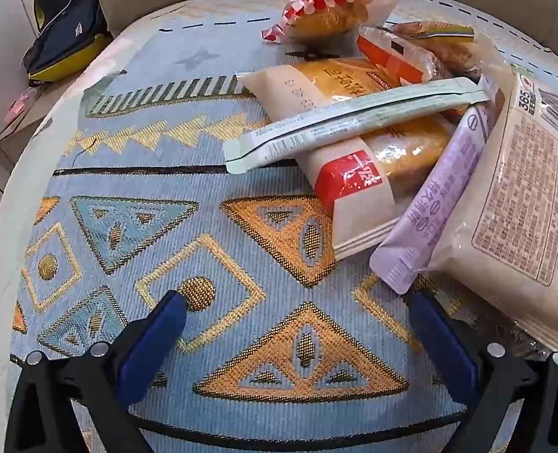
**Question:** Could you check which is nearer to the camera, point (303, 325) or point (287, 21)?
**Answer:** Point (303, 325)

**Question:** Of point (70, 200) and point (340, 157), which is a longer way from the camera?
**Answer:** Point (70, 200)

**Question:** what is the distance from camera to point (276, 15) minus the distance to point (258, 437)
Round it.
**Answer:** Approximately 15cm

**Question:** How far from the camera would you say point (131, 101) is? Round it.
**Answer:** Approximately 18cm

**Question:** Estimate, in the real 3D scene, the distance from point (70, 200) to point (258, 437). Round it.
**Answer:** Approximately 17cm

**Question:** What's the straight distance from point (287, 21) over to point (276, 15)? Round it.
**Answer:** Approximately 15cm

